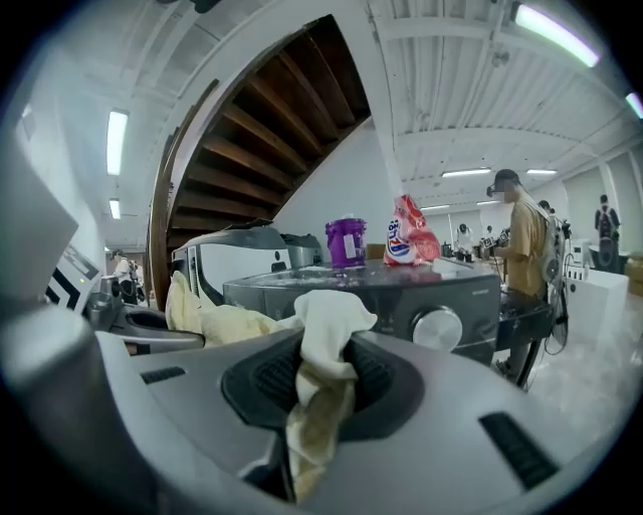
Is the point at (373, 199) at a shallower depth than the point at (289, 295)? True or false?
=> false
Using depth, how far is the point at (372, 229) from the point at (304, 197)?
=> 0.90 m
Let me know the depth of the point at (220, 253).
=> 0.58 m
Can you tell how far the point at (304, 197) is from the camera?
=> 1.78 m
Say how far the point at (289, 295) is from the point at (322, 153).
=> 1.84 m
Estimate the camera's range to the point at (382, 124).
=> 1.39 m
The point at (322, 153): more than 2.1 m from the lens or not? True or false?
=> false
